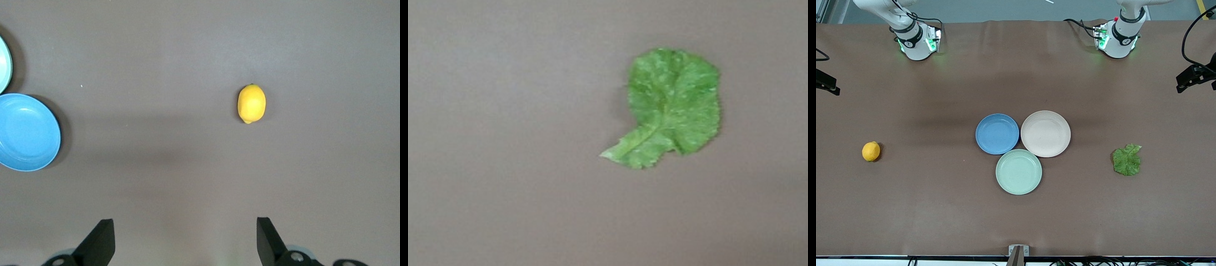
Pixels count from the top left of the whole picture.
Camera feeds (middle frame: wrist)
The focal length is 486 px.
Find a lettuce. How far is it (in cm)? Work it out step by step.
Position in the image: (668, 107)
Opposite edges: (652, 167), (689, 53)
Apparent size = sqrt((689 - 652)^2 + (167 - 53)^2) = 120 px
Real size: about 14.5 cm
Distance = focal length * real size / apparent size = 486 * 14.5 / 120 = 58.7 cm
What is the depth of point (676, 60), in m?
0.584
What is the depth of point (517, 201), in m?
0.636
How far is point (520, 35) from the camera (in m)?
0.598
